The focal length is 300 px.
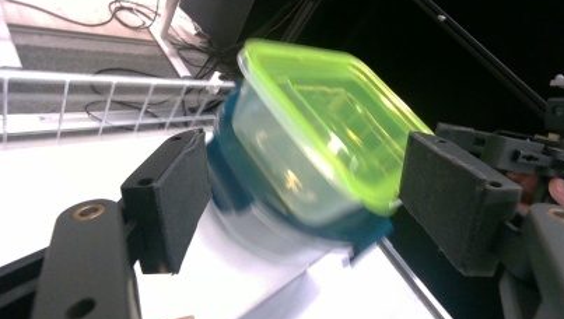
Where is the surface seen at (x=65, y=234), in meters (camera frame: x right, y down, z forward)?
(-0.046, 0.016, 0.064)

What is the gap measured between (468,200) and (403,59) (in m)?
1.374

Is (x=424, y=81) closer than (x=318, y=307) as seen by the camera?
No

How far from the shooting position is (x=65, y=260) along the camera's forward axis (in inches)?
2.26

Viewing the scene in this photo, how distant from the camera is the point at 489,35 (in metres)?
1.146

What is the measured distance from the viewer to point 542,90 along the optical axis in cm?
108.2

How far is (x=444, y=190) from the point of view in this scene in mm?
88

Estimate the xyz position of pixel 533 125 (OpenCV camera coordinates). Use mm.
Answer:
(931, -127, 1102)

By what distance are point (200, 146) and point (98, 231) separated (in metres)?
0.046

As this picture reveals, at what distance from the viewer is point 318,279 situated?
0.501m

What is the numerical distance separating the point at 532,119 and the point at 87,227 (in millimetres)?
1429

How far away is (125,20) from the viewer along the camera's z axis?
130.6 cm

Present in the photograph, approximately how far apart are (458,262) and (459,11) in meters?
1.413

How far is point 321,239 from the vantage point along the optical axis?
18.9 centimetres

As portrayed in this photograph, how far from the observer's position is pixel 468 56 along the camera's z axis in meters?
1.185

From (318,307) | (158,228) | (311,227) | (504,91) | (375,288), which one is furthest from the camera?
(504,91)

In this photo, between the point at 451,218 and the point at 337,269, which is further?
the point at 337,269
